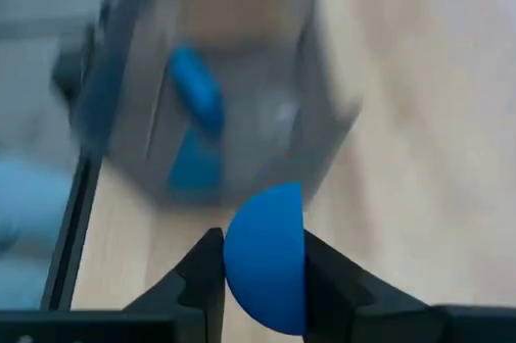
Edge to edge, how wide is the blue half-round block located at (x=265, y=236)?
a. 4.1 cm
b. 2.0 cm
b. 2.0 cm
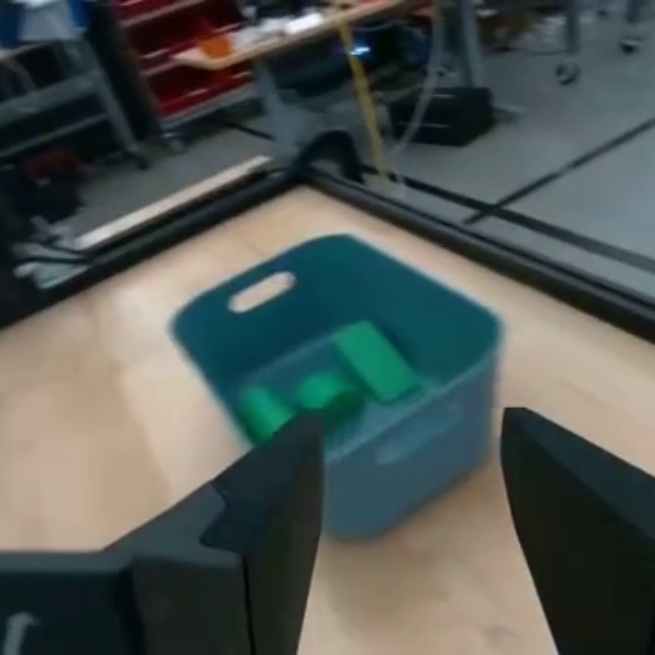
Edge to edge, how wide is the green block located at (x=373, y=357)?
3.1 cm
